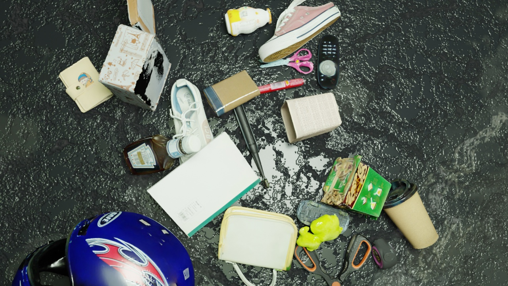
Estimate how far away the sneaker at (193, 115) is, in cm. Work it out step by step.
Edges: (174, 83), (192, 155)
Physical size across the line of sight ≈ 16.7 cm
Size in the image = √((192 − 174)² + (155 − 83)²) = 74 px
Focal length ≈ 360 px
Distance from the camera = focal length × physical size / size in the image = 360 × 16.7 / 74 = 81.2 cm
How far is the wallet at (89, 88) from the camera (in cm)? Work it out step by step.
Edges: (71, 65), (97, 105)
Physical size across the line of sight ≈ 11.3 cm
Size in the image = √((97 − 71)² + (105 − 65)²) = 48 px
Distance from the camera = focal length × physical size / size in the image = 360 × 11.3 / 48 = 84.8 cm
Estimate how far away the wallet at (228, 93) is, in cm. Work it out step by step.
Edges: (209, 104), (254, 81)
Physical size across the line of sight ≈ 11.8 cm
Size in the image = √((254 − 209)² + (104 − 81)²) = 51 px
Distance from the camera = focal length × physical size / size in the image = 360 × 11.8 / 51 = 83.3 cm
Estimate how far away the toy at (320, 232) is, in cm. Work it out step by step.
Edges: (297, 244), (339, 220)
Physical size across the line of sight ≈ 10.4 cm
Size in the image = √((339 − 297)² + (244 − 220)²) = 48 px
Distance from the camera = focal length × physical size / size in the image = 360 × 10.4 / 48 = 78.0 cm
